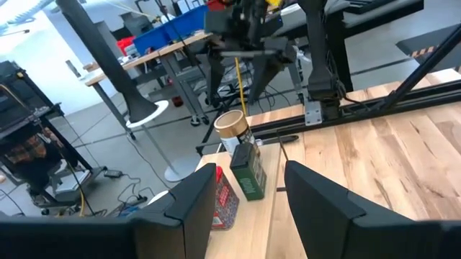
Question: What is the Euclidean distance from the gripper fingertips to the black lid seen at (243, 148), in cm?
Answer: 28.3 centimetres

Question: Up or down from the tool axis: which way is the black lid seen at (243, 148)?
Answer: down

